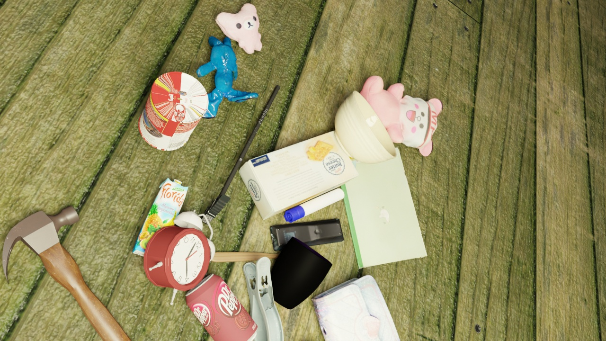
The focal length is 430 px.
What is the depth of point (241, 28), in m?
0.84
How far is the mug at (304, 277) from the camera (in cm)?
74.0
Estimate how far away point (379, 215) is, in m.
0.91
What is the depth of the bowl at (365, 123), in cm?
84.5
